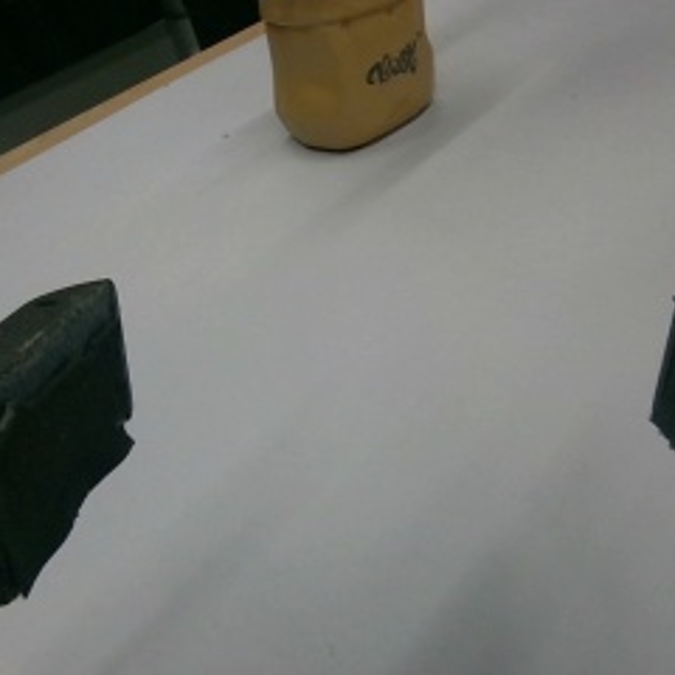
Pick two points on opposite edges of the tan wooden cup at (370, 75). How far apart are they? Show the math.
Actual span ~ 8.0 cm
Edges: (274, 75), (434, 75)
Span in the image = 434 - 274 = 160 px
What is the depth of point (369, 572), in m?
0.14
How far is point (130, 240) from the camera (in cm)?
28.6
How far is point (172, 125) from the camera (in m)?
0.38
